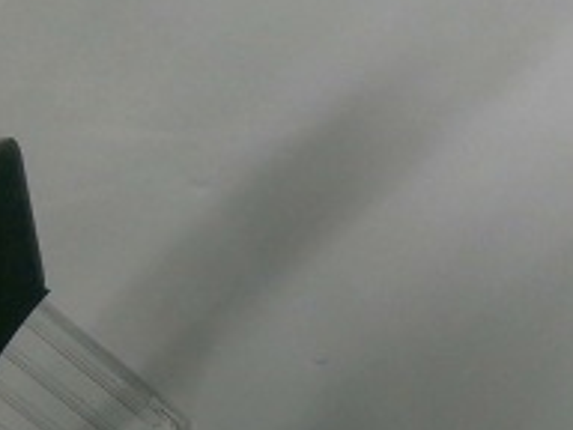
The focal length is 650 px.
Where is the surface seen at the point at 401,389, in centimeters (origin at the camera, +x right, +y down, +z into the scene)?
(3.1, 4.7, 17.5)

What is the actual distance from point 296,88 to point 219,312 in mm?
61

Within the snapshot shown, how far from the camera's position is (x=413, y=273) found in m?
0.17

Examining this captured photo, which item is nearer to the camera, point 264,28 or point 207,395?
point 264,28

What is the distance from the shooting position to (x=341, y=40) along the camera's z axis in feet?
0.50

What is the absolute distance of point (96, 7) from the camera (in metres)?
0.15

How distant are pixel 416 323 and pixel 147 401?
0.243ft

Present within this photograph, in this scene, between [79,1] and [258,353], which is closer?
[79,1]

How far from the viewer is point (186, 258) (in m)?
0.17

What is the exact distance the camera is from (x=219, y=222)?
163 millimetres

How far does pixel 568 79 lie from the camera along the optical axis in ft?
0.50

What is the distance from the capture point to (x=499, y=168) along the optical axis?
6.26 inches

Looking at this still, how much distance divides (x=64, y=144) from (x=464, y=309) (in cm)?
10.9

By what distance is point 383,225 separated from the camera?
16.3 cm

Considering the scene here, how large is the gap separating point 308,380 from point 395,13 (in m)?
0.10

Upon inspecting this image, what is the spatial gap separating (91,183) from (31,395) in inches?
2.36

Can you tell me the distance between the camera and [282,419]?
177 mm

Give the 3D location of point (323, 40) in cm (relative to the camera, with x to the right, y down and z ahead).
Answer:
(0.9, -4.1, 15.2)

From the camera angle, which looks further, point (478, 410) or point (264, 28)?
point (478, 410)

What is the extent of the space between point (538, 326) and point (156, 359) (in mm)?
102

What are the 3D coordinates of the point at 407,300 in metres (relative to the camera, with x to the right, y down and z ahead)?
(0.032, 0.022, 0.168)
